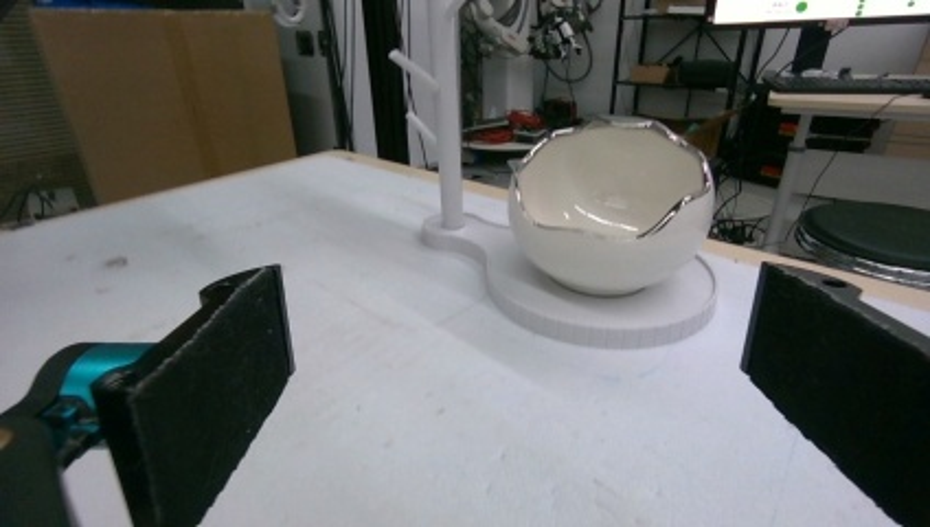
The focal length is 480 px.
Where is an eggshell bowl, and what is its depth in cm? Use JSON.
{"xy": [610, 183], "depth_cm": 36.0}
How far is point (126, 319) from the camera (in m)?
0.34
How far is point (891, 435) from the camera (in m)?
0.06
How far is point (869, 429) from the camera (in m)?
0.07
